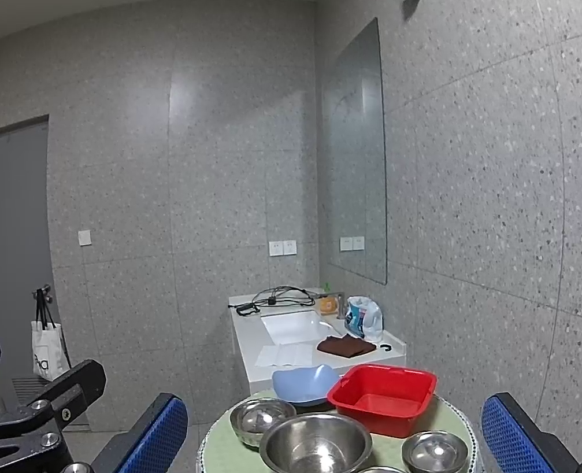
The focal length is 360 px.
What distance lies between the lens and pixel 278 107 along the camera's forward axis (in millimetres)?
2000

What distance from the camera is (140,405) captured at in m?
1.912

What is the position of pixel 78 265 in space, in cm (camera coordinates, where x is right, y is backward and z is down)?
(-125.5, -182.2, 11.8)

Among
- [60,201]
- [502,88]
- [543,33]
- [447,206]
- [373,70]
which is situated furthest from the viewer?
[60,201]

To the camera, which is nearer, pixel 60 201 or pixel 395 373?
pixel 395 373

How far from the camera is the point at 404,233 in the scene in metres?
1.149

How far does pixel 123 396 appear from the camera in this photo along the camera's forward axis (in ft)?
6.194

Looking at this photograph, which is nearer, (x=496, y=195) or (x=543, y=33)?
(x=543, y=33)

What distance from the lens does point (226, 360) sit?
2010 mm

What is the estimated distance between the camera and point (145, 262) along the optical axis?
6.237ft

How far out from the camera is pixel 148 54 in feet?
6.005

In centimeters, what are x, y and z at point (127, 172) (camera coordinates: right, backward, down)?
(-93.2, -185.8, -39.3)

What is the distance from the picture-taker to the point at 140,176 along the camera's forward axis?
1875mm

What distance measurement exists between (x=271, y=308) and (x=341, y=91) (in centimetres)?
117.3

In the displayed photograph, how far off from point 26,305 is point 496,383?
96.13 inches

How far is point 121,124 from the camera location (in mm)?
1833

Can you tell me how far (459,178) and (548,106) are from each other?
0.343m

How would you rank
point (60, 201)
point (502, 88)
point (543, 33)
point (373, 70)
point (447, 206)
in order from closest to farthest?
point (543, 33) → point (502, 88) → point (447, 206) → point (373, 70) → point (60, 201)

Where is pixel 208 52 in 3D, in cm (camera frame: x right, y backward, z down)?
(-51.5, -190.1, -111.7)

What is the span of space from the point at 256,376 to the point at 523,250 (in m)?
0.867

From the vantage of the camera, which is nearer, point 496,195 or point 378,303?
point 496,195

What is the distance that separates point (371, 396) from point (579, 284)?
1.786 ft

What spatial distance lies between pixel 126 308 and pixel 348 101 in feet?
5.325
